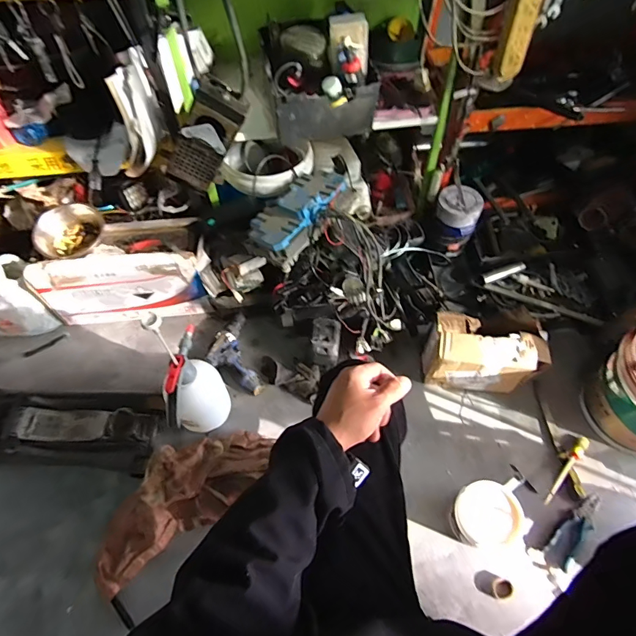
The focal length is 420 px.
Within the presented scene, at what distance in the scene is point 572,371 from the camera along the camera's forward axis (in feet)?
3.791

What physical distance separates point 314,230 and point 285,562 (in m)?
0.778

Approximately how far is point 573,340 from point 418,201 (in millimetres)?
627

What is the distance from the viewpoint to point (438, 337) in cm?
102.6

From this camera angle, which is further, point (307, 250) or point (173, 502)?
point (307, 250)

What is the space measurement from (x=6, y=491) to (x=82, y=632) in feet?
1.180

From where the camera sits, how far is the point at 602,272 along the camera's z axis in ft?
4.318

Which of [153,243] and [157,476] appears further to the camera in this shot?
[153,243]

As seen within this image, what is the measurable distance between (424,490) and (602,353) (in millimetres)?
663

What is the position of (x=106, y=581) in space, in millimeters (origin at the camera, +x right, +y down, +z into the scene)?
(-442, 550, 873)

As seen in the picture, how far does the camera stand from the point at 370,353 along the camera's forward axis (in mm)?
1102

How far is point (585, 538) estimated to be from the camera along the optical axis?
0.932 metres

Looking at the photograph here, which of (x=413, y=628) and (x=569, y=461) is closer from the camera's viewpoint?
(x=413, y=628)

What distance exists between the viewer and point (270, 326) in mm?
1209

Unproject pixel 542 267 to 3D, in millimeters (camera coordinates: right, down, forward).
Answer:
(697, -157, 1301)

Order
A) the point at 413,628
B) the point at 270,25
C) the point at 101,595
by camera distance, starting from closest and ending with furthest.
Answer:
the point at 413,628
the point at 101,595
the point at 270,25

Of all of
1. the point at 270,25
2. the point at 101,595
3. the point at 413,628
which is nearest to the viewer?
the point at 413,628

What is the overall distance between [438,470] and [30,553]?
94.3cm

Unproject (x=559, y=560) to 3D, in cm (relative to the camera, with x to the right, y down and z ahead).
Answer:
(52.7, 52.8, 91.2)

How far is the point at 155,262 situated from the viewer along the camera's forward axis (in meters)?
1.059

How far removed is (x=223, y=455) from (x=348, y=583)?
1.910 ft

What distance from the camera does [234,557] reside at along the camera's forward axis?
14.80 inches

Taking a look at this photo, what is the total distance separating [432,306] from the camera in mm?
1170
